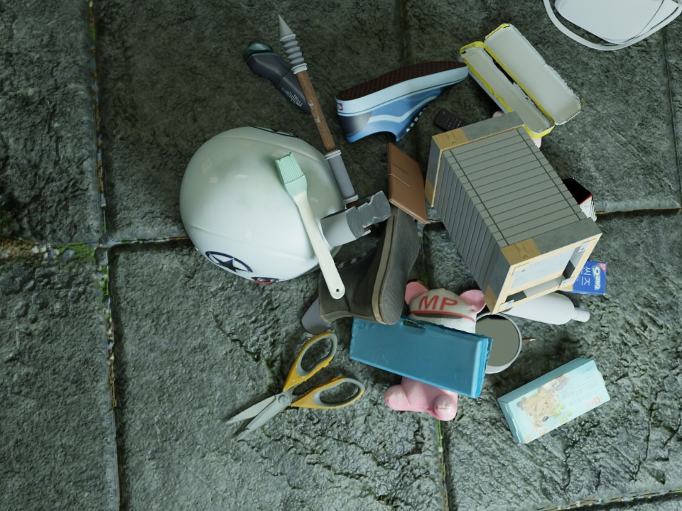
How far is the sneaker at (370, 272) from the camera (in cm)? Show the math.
Edge pixels: (417, 224), (324, 320)
Physical size across the line of sight ≈ 21.0 cm
Apparent size = √((417 - 324)² + (320 - 224)²) = 134 px
Focal length ≈ 650 px
Distance = focal length · physical size / apparent size = 650 · 21.0 / 134 = 101.9 cm
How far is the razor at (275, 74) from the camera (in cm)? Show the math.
Edge pixels: (242, 55), (309, 108)
Physical size across the line of sight ≈ 13.6 cm
Apparent size = √((309 - 242)² + (108 - 55)²) = 85 px
Distance = focal length · physical size / apparent size = 650 · 13.6 / 85 = 104.0 cm
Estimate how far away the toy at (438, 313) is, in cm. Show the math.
Edge pixels: (445, 288), (421, 411)
Physical size across the line of sight ≈ 19.9 cm
Apparent size = √((445 - 421)² + (411 - 288)²) = 125 px
Distance = focal length · physical size / apparent size = 650 · 19.9 / 125 = 103.5 cm
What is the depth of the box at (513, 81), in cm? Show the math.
Edge pixels: (486, 36), (565, 123)
Physical size across the line of sight ≈ 19.9 cm
Apparent size = √((565 - 486)² + (123 - 36)²) = 118 px
Distance = focal length · physical size / apparent size = 650 · 19.9 / 118 = 109.6 cm
